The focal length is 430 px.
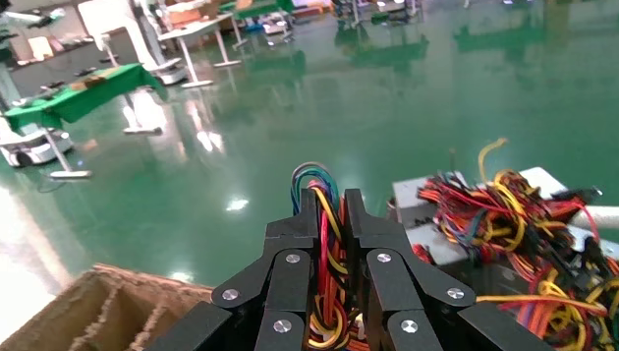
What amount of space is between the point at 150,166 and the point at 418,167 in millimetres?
2336

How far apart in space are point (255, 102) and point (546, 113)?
2845 millimetres

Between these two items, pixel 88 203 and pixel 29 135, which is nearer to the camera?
pixel 88 203

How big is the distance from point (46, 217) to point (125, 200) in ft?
2.175

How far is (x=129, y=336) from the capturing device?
606 mm

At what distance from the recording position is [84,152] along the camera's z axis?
4556 millimetres

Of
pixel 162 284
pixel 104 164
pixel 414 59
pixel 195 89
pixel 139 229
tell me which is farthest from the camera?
pixel 195 89

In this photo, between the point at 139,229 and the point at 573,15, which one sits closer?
the point at 139,229

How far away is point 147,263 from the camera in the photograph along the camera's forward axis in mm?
2519

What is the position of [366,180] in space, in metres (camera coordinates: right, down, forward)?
(0.388, 0.036, 2.924)

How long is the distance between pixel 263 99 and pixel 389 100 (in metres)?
1.486

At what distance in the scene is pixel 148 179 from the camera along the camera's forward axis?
356.5 cm

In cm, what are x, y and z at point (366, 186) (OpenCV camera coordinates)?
(38.0, 7.4, 286.0)

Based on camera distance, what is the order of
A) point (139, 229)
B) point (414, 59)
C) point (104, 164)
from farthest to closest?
point (414, 59), point (104, 164), point (139, 229)

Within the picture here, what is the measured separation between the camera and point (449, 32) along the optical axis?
562.7 centimetres

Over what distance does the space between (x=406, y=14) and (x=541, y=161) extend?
5.135 metres

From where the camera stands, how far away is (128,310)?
1.992 ft

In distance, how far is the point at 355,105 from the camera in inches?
161.59

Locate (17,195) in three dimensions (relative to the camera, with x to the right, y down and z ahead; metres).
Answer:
(-2.725, 0.183, 3.915)

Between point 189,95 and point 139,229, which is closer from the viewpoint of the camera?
point 139,229

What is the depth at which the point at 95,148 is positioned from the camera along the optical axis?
15.120ft

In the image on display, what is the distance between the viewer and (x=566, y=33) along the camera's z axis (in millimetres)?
4593

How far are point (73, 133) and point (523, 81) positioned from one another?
16.631 feet
